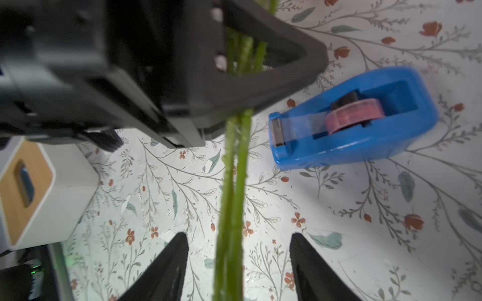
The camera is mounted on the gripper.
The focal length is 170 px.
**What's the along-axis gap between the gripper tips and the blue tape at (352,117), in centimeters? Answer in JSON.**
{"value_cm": 6}

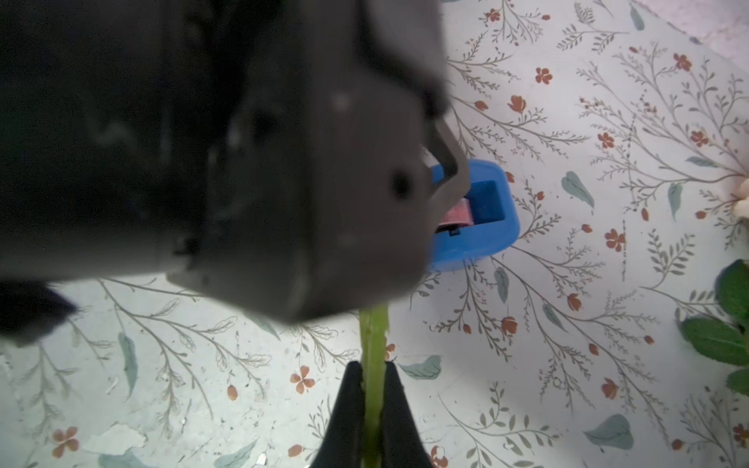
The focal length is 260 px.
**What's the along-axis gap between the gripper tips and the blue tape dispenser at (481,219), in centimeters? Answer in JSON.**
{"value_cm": 8}

